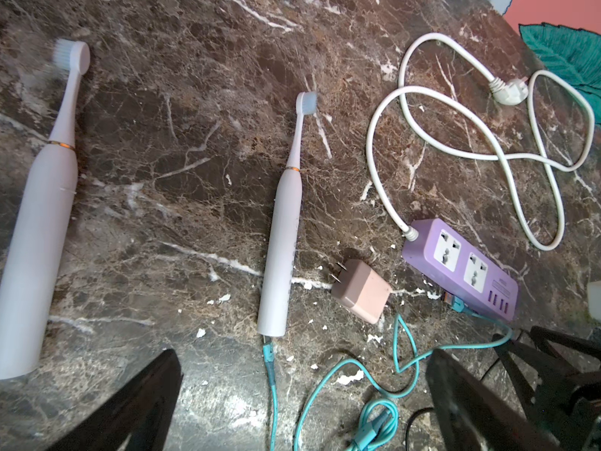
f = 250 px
The depth of the spot at x=428, y=100 is 13 inches.
Measured from the camera, the spot at x=29, y=283 is 6 inches away.
The segment joining the spot at x=428, y=100 and the spot at x=389, y=262 has a length of 8 inches.
The spot at x=258, y=182 is at a depth of 9 inches.
The spot at x=533, y=27 appears at a camera distance of 18 inches.
From the viewpoint of this photo, the spot at x=389, y=262 is 11 inches away.
Of the spot at x=495, y=434 and the spot at x=58, y=400, the lower depth value goes to the spot at x=495, y=434.
